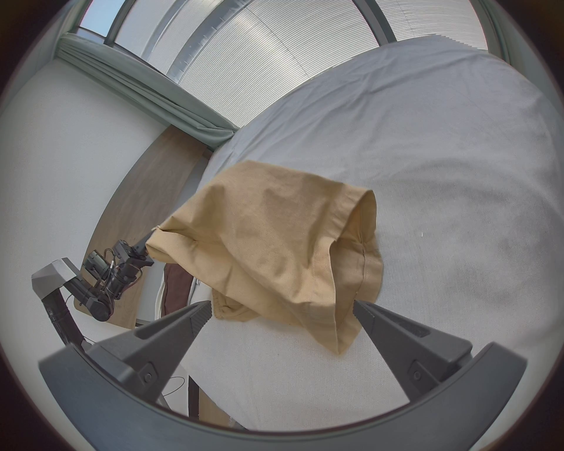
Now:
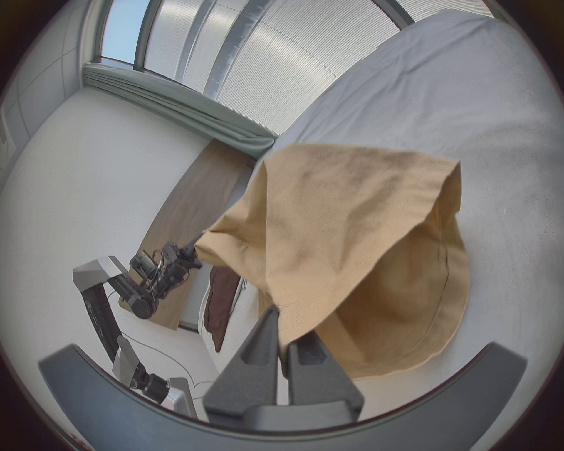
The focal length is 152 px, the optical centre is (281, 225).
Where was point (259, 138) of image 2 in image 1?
[218, 128]
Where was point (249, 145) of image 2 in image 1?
[207, 135]
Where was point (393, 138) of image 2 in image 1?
[338, 158]
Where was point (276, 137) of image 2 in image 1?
[236, 130]
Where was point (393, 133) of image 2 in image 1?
[339, 153]
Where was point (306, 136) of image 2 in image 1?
[263, 138]
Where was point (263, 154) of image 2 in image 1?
[220, 148]
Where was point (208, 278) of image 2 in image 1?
[161, 274]
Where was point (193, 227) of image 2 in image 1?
[144, 220]
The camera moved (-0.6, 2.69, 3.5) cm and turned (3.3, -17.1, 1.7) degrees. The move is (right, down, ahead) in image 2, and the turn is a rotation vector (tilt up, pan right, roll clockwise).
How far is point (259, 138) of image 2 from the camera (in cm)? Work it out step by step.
In image 1: (218, 128)
Lens distortion: too large to triangulate
Depth by eye: about 115.7 cm
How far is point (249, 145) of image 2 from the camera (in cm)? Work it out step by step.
In image 1: (207, 135)
Lens distortion: too large to triangulate
Depth by eye: about 117.5 cm
